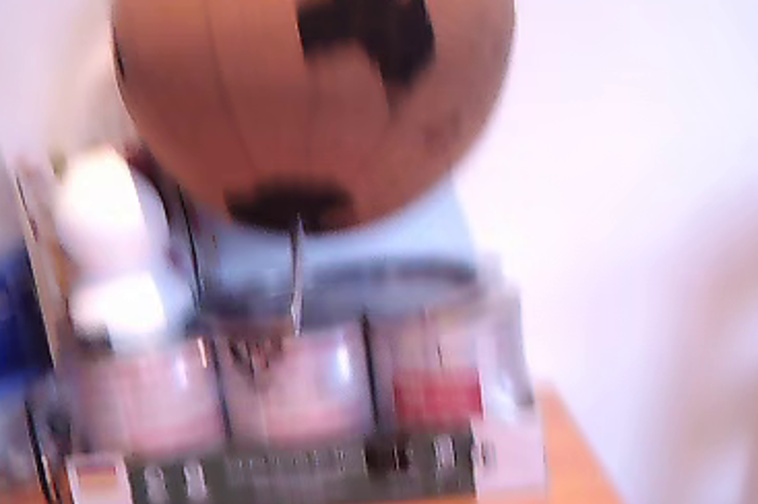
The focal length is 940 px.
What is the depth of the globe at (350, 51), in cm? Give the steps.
Real size ~ 22.3 cm
Endpoints: (114, 51), (509, 51)
Size in the image = 509 - 114 = 395 px
Distance from the camera = focal length * real size / size in the image = 940 * 22.3 / 395 = 53.1 cm
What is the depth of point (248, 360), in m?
0.588
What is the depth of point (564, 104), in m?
0.718
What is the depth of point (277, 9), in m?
0.483
